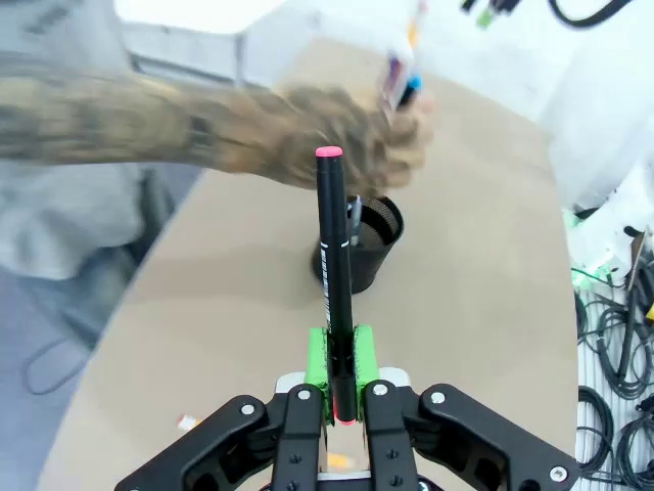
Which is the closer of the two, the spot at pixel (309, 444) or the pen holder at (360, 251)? the spot at pixel (309, 444)
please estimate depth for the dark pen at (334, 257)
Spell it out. one hundred twenty-seven millimetres
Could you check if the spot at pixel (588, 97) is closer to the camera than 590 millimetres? no
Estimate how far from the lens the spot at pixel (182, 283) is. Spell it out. three hundred ninety-two millimetres
